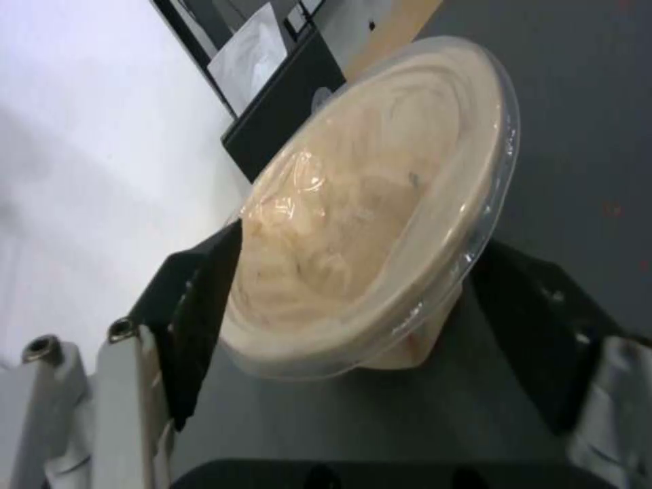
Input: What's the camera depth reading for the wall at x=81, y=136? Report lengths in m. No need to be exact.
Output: I'd say 0.55 m.
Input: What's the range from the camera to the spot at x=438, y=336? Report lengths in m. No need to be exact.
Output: About 0.16 m.
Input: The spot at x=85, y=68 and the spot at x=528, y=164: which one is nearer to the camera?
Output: Pretty sure it's the spot at x=528, y=164.
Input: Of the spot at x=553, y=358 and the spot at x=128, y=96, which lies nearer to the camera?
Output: The spot at x=553, y=358 is in front.
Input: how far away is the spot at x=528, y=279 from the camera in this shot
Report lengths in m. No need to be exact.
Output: Estimated at 0.10 m.
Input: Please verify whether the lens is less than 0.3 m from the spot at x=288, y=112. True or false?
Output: false
